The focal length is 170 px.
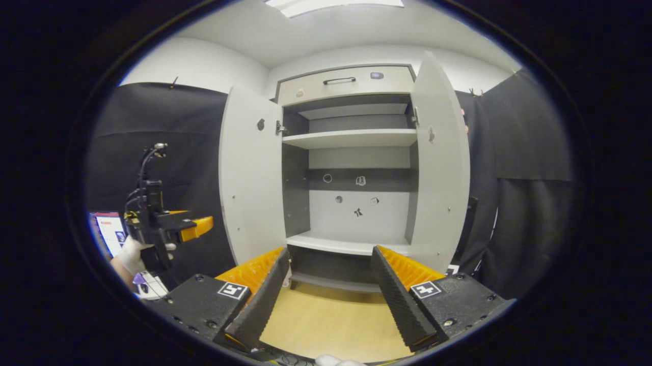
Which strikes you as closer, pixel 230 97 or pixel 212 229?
pixel 230 97

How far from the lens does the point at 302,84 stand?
20.21 inches

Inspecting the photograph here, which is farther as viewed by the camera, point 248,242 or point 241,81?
point 241,81

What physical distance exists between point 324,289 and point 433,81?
103.2 centimetres

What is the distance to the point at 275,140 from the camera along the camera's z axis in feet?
1.770

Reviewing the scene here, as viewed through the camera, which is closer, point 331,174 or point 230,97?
point 230,97

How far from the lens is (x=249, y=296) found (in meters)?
0.065

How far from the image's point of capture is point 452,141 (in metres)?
0.200

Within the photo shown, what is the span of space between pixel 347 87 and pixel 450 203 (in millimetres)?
506

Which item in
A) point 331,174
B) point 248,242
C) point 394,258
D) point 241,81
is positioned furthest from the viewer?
point 241,81

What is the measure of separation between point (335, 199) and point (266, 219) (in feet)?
1.439

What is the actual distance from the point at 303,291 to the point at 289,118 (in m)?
0.961

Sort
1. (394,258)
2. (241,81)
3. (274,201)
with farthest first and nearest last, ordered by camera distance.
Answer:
1. (241,81)
2. (274,201)
3. (394,258)

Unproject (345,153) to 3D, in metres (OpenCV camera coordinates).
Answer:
(0.092, -0.194, 0.810)

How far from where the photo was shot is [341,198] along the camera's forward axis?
2.824ft

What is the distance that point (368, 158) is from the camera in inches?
30.54

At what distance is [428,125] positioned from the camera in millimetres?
311

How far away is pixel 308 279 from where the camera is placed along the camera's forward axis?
0.684 m

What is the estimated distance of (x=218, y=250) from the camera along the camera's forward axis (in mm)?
1039

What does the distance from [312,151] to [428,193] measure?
2.162 feet

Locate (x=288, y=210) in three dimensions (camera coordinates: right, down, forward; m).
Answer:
(-0.167, 0.114, 0.677)

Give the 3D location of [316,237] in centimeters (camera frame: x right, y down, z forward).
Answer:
(-5.3, 26.9, 72.3)

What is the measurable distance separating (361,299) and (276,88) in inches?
46.35
